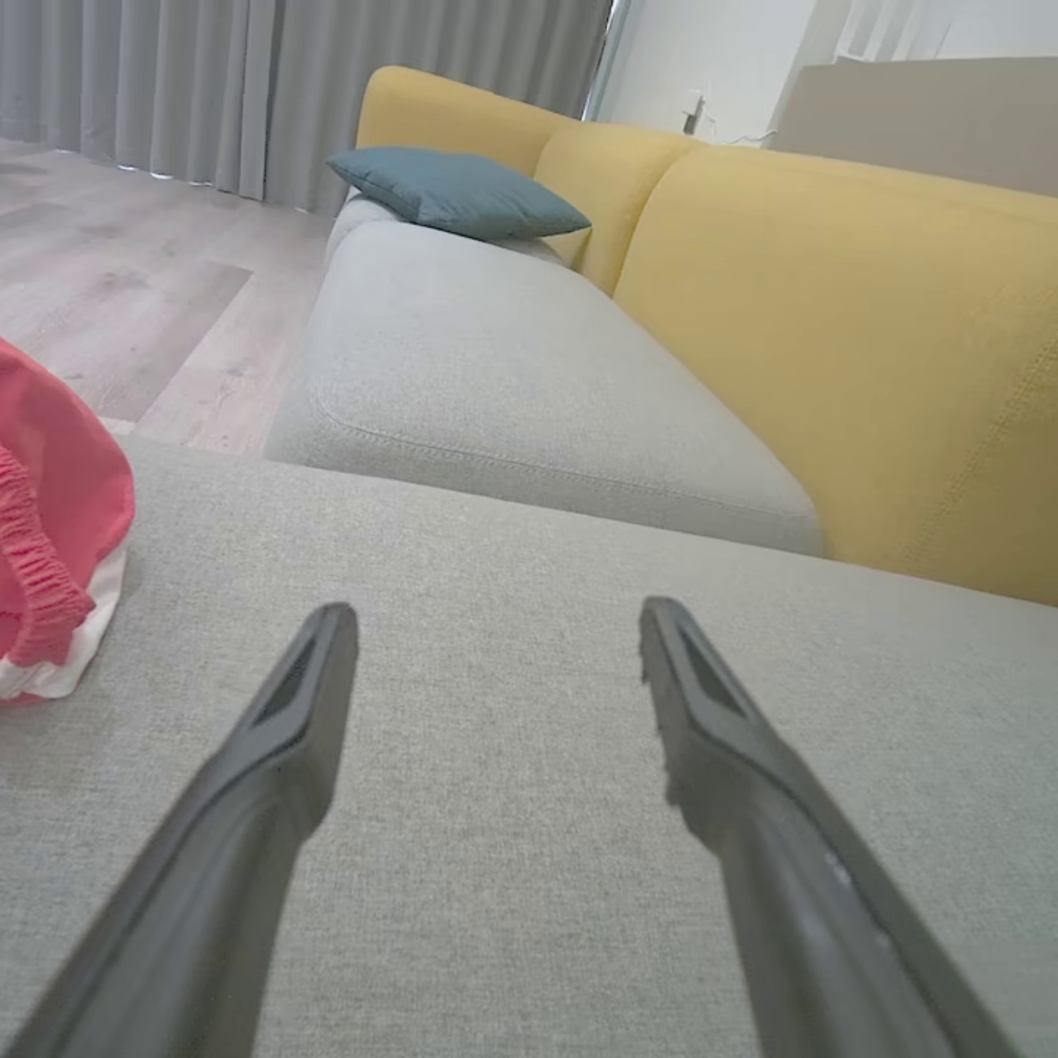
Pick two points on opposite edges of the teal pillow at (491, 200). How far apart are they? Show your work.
True size ≈ 66.0 cm
Opposite edges: (328, 160), (589, 225)
Apparent size = √((589 − 328)² + (225 − 160)²) = 269 px
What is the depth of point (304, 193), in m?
3.409
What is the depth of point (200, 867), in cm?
6.5
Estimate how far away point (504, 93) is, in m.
3.280
